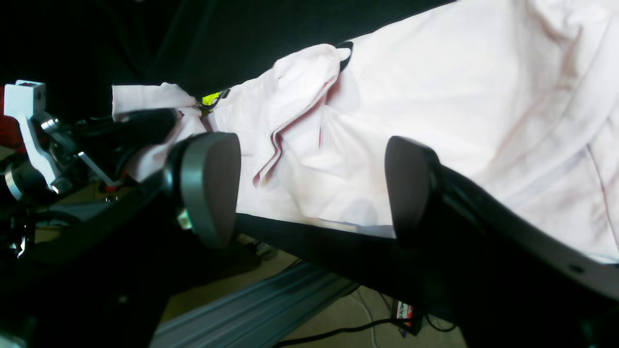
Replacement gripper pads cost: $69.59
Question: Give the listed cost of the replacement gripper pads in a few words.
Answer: $69.59

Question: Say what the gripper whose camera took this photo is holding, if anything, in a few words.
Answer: Nothing; its jaws are open.

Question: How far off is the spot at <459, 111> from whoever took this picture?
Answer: 18.8 centimetres

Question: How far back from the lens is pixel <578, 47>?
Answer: 14.8 centimetres

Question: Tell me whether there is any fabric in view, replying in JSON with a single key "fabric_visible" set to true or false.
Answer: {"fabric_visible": true}

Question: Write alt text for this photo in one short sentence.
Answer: A pale pink garment lies on a black surface beneath open dark gripper jaws, with another robot arm at the left.

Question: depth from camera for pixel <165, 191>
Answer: 7.1 centimetres

